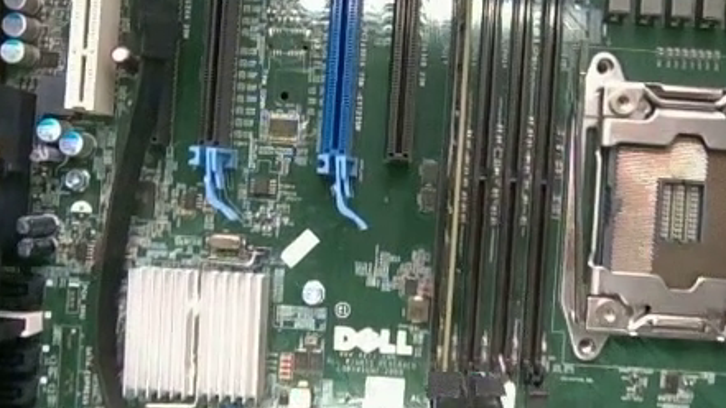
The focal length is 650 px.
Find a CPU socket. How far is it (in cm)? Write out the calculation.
Pixel: (679, 208)
Endpoints: (673, 338), (684, 86)
Span in the image = sqrt((684 - 673)^2 + (338 - 86)^2) = 252 px
True span ≈ 8.3 cm
Distance from the camera = focal length * true span / span in the image = 650 * 8.3 / 252 = 21.4 cm
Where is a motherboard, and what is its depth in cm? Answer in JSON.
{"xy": [529, 79], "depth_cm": 21.7}
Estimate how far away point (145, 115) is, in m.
0.201
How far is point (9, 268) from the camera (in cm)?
21.8
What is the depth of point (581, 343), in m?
0.219
